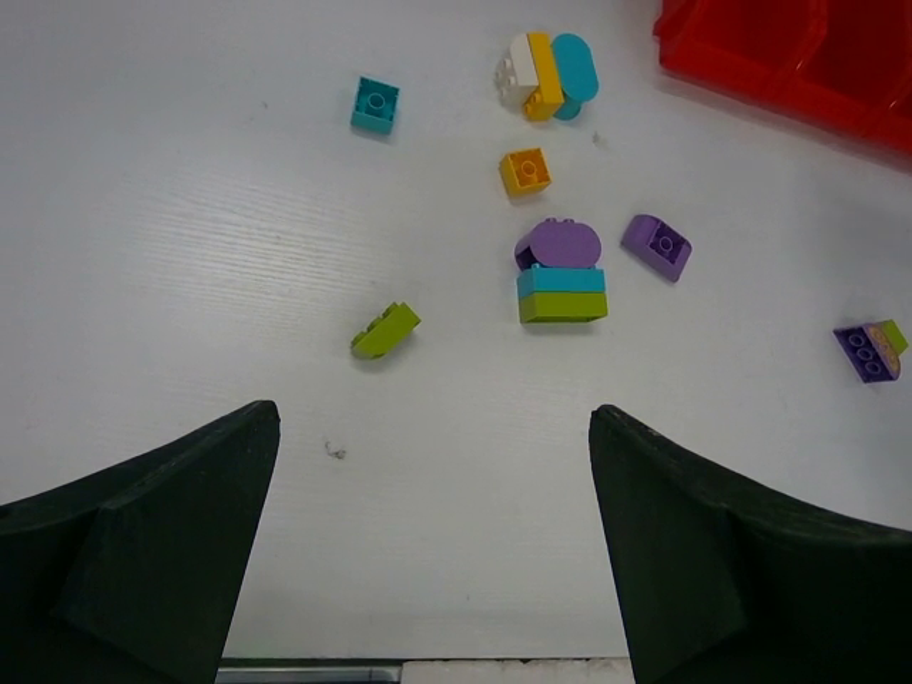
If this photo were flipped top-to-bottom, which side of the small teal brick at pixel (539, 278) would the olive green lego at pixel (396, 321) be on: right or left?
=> left
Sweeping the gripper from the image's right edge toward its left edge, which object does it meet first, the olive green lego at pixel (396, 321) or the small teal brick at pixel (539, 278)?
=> the small teal brick
